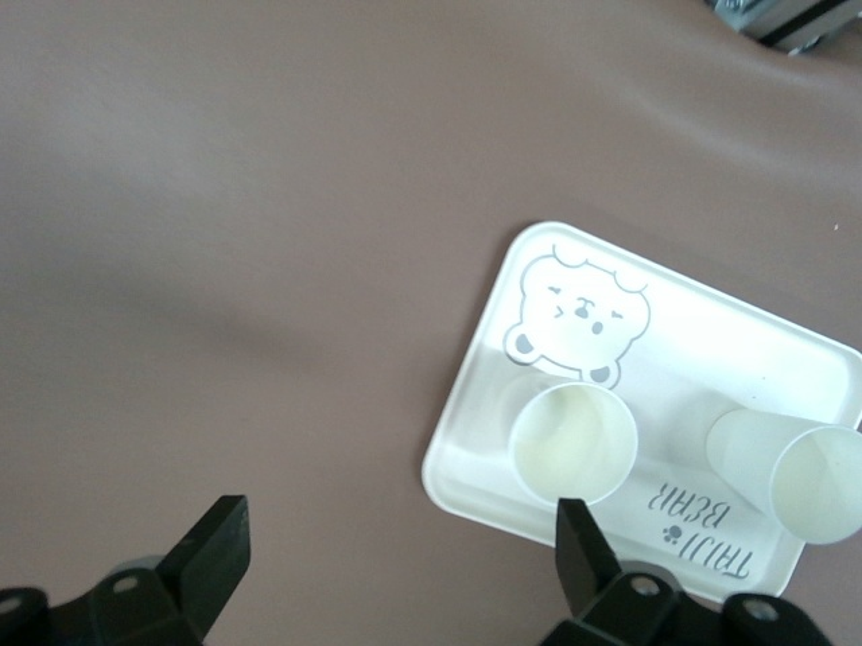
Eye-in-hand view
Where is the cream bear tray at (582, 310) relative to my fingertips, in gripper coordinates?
right: 117 mm, then up: 57 mm, then forward: 222 mm
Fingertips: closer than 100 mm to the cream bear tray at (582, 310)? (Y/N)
N
